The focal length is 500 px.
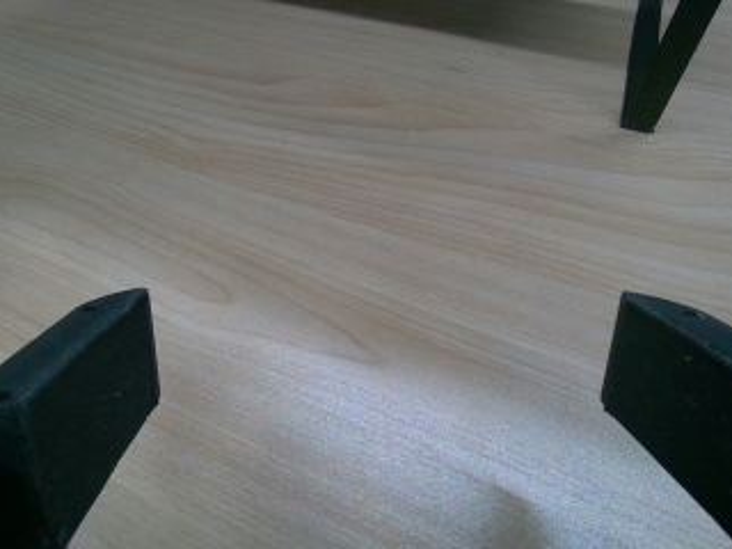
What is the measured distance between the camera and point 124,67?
1.067 ft

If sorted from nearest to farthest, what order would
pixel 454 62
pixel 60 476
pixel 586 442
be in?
pixel 60 476, pixel 586 442, pixel 454 62

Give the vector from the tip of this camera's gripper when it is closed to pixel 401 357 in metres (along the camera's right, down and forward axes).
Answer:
(0.011, 0.021, 0.067)

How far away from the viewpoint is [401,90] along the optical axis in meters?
0.315

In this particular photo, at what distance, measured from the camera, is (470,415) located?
16.6cm

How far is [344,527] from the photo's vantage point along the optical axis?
0.140 metres

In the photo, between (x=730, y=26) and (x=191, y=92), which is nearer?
(x=191, y=92)

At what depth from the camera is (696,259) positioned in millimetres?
222

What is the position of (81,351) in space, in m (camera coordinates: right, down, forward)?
(-0.041, 0.011, 0.068)

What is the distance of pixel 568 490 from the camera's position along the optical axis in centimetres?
15.2

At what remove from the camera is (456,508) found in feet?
0.477

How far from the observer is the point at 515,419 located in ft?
0.545

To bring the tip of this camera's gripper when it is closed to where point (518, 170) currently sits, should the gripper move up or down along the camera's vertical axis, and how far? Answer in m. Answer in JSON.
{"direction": "up", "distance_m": 0.062}

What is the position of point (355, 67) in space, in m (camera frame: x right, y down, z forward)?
(-0.007, -0.139, 0.334)

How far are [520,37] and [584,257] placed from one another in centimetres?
23.3

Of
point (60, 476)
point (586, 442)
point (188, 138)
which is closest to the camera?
point (60, 476)

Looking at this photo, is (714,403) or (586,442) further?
(586,442)

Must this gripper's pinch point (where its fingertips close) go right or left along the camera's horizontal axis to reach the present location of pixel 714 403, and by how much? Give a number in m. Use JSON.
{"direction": "right", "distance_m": 0.050}

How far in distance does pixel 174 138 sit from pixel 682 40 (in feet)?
0.873

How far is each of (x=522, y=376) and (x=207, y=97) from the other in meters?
0.245

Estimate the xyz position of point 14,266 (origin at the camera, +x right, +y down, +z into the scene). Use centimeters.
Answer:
(-14.9, -0.3, 20.0)

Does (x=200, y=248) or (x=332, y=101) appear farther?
(x=332, y=101)

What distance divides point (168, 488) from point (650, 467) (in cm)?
14.7

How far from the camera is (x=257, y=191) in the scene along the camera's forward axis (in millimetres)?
241

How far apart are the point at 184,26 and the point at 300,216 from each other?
24.3cm

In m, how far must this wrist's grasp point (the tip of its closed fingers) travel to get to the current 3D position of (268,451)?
0.070
